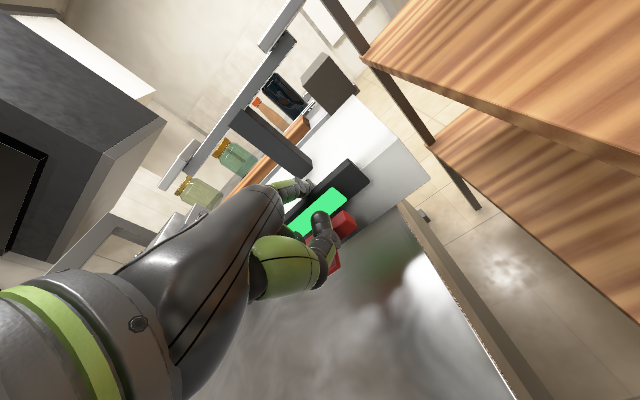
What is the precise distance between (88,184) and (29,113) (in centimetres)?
32.7

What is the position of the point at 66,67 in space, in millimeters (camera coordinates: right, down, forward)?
(-1280, -669, 1140)

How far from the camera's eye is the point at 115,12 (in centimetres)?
263.9

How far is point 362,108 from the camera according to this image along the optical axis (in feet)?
0.850

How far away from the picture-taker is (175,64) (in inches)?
117.94

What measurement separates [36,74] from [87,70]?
27.7cm

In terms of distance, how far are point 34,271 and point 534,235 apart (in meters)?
2.320

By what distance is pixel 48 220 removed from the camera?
3.805 feet

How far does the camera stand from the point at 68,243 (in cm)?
126.2

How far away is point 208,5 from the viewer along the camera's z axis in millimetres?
2691

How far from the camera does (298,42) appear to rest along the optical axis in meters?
2.944

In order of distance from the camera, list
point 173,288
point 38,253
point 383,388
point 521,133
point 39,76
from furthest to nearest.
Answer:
point 38,253 → point 39,76 → point 521,133 → point 383,388 → point 173,288

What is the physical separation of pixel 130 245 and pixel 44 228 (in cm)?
64.1

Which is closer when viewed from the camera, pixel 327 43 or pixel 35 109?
pixel 35 109

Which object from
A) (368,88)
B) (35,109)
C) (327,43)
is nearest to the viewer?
(35,109)

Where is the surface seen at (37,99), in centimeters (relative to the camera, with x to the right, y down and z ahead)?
(-116.4, -41.4, 93.1)

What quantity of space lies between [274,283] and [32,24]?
301.6 centimetres

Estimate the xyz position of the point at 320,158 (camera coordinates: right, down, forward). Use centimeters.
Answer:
(0.1, -4.9, 26.9)

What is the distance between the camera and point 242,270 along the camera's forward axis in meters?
0.084

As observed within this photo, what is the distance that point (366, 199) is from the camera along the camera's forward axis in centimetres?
21.5

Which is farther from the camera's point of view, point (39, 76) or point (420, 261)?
point (39, 76)

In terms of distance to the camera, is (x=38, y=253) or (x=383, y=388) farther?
(x=38, y=253)

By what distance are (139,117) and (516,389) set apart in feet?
5.669
